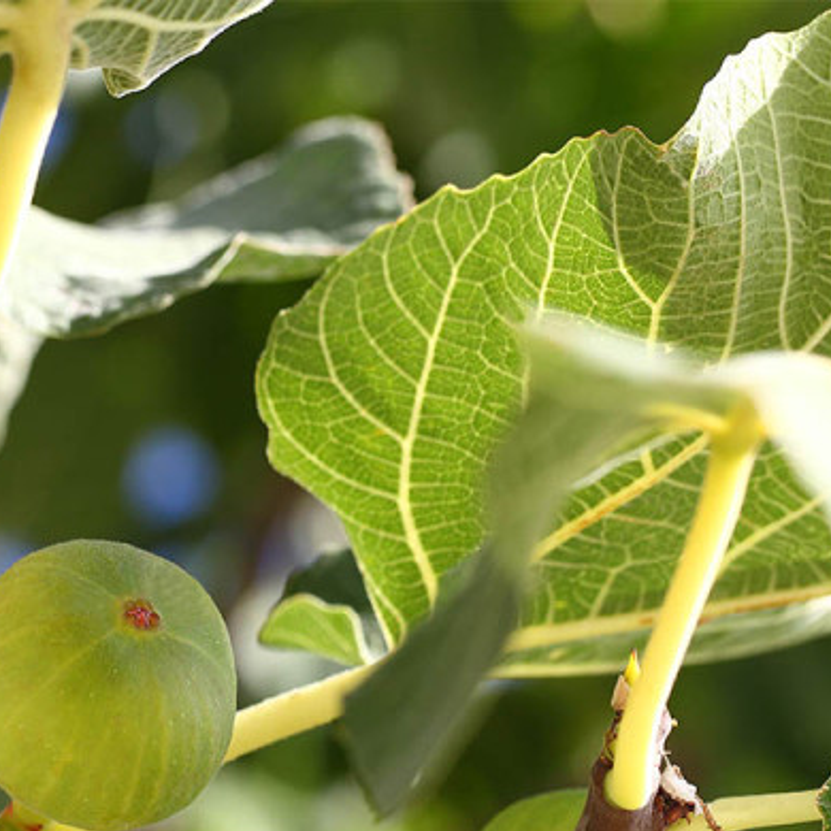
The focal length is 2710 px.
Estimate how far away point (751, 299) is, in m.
0.398
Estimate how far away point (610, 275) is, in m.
0.397
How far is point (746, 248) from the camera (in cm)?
39.4
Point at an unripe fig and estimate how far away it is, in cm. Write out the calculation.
Pixel: (99, 685)
Opposite edges: (41, 550), (154, 821)
Apparent span = √((154 − 41)² + (821 − 550)²) = 294 px
True span ≈ 3.8 cm
Depth = focal length × true span / apparent span = 2710 × 3.8 / 294 = 35.0 cm
